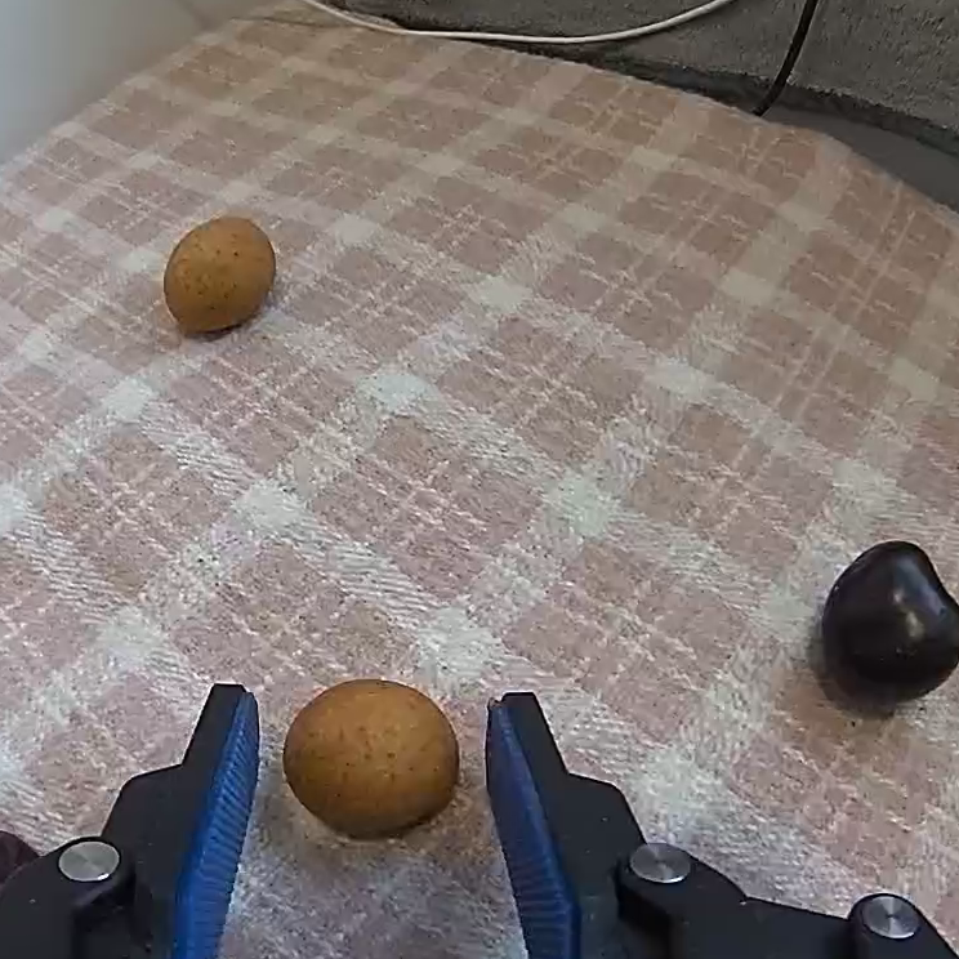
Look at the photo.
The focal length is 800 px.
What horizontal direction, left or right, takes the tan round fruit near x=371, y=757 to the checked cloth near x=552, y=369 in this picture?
right
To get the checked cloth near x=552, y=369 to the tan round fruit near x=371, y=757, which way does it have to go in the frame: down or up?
down
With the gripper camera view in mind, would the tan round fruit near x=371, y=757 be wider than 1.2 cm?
Yes.
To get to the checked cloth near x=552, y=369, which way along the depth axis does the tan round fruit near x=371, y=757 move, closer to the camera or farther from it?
farther
